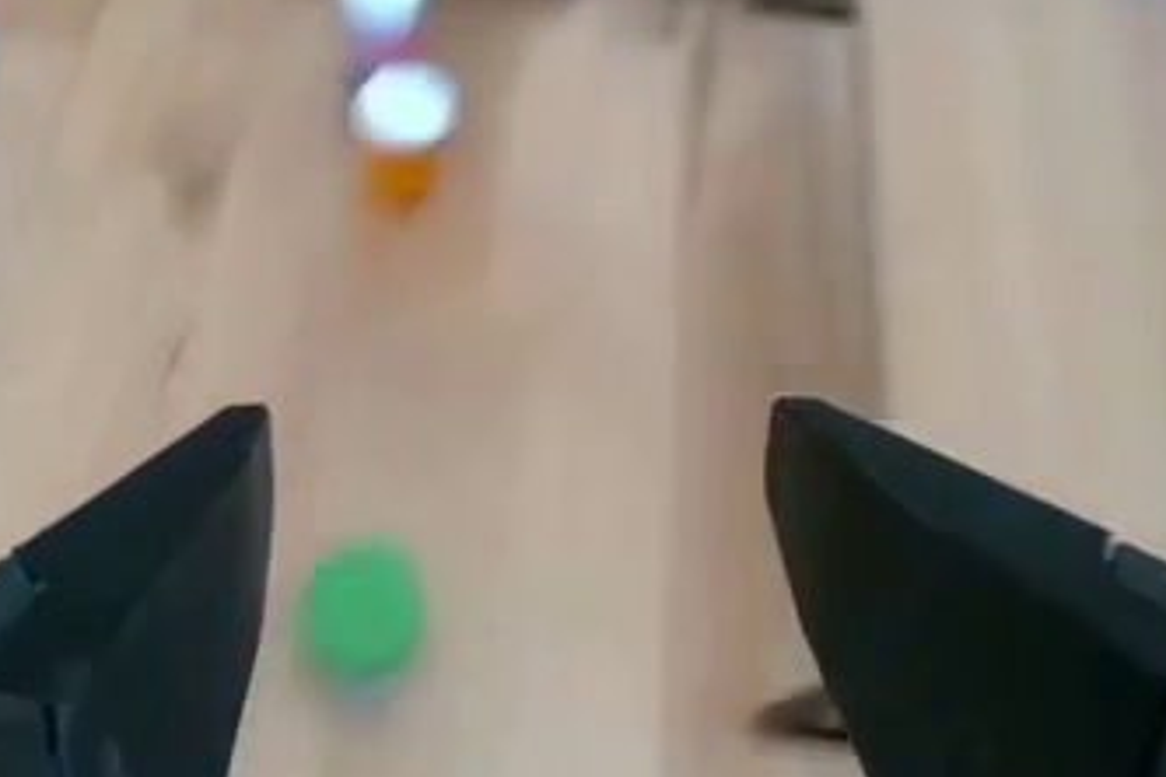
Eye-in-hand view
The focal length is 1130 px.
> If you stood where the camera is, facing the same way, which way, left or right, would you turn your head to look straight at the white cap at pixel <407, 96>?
Left
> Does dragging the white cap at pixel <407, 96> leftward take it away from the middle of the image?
Yes
